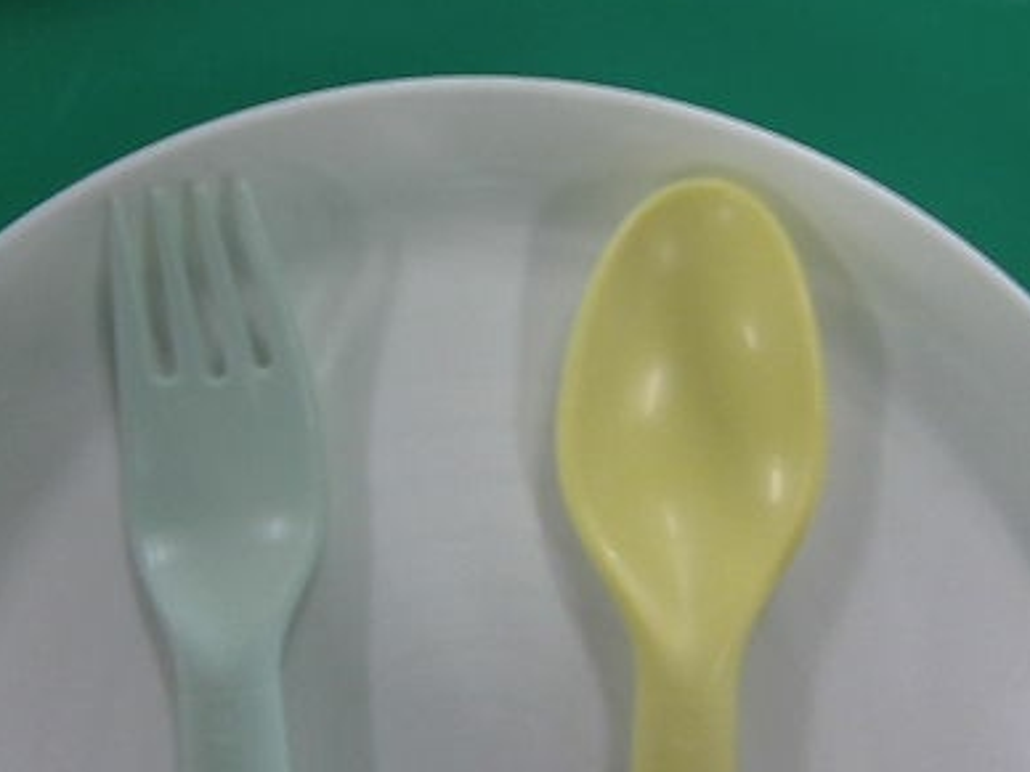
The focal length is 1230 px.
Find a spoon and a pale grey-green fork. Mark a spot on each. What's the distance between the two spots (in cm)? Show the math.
Spoon: at (694, 420), depth ≈ 15.1 cm
Pale grey-green fork: at (219, 476), depth ≈ 15.4 cm
Gap across the image ≈ 6.0 cm
Depth gap = 15.4 - 15.1 = 0.3 cm
Total distance = √(gap across the image² + depth gap²) = √(6.0² + 0.3²) = 6.0 cm
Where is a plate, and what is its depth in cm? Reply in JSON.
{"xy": [476, 664], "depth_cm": 15.5}
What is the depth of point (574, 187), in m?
0.155
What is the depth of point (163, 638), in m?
0.155
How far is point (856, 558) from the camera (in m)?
0.156
